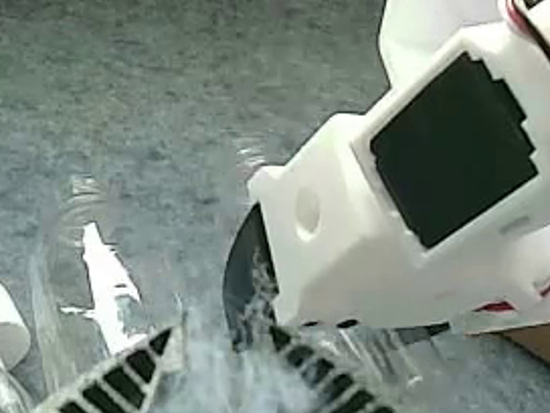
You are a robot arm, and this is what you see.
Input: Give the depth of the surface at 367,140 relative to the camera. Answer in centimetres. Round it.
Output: 18cm
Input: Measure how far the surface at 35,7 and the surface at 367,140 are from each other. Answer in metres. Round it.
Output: 0.24m
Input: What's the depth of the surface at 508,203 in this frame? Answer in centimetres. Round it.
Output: 16cm
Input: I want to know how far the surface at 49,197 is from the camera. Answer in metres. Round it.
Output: 0.30m
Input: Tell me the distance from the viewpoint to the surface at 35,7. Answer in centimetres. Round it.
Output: 38cm
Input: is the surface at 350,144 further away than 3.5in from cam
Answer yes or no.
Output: yes
